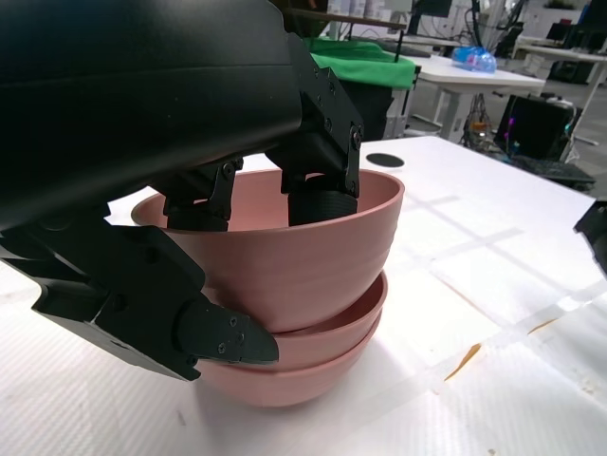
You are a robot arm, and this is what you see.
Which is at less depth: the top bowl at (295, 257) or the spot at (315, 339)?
The top bowl at (295, 257)
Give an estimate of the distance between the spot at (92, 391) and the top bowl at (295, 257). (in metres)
0.166 m
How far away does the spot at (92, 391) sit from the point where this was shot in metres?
0.209 m
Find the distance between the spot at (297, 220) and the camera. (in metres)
0.145 m
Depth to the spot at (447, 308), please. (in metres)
0.296 m
